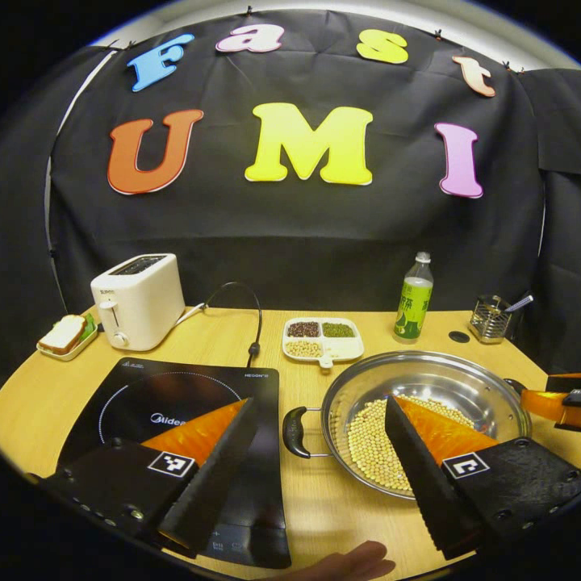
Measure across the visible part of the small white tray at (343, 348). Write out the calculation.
Real span ≈ 15.4 cm
Edge pixels: (282, 343), (362, 343)
Span in pixels = 362 - 282 = 80 px
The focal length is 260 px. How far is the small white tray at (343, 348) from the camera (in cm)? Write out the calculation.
Depth = focal length × real span / span in pixels = 260 × 15.4 / 80 = 50.0 cm
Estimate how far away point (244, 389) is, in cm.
30.0
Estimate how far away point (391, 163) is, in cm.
61.1
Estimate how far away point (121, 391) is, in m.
0.237
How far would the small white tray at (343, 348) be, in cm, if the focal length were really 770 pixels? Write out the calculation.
Depth = focal length × real span / span in pixels = 770 × 15.4 / 80 = 148.2 cm
